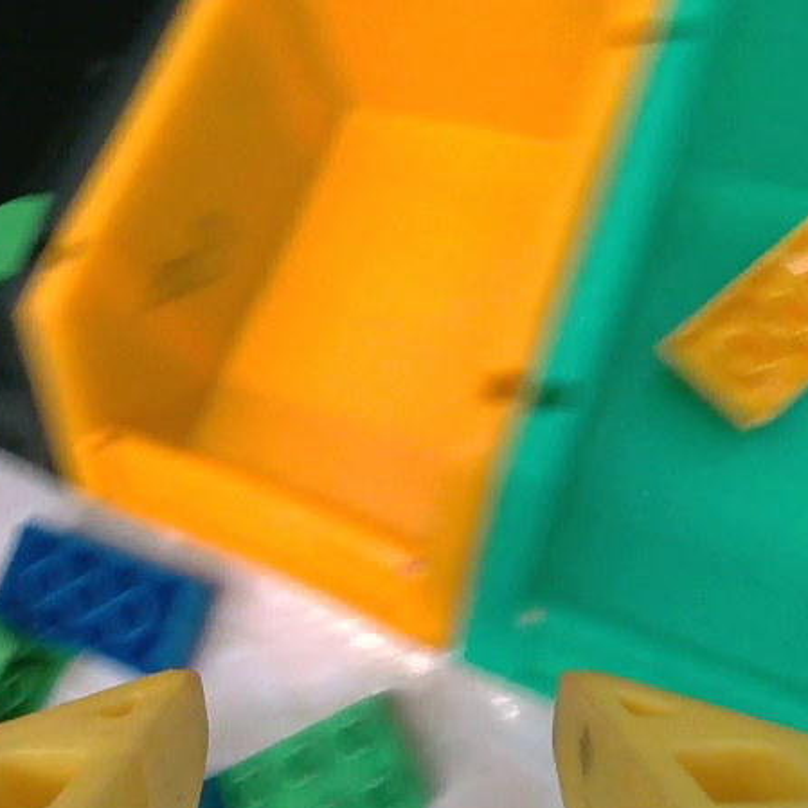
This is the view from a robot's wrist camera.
- To back away from the green bin at (663, 540), should the gripper move toward the right or left side of the image?
= left
- Which direction of camera yaw, right or left, would bring the yellow brick at (801, 312) closer to the middle of the image?
= right
- The yellow brick at (801, 312) would end up on which side, right or left, if the picture were turned through 180°?
= left
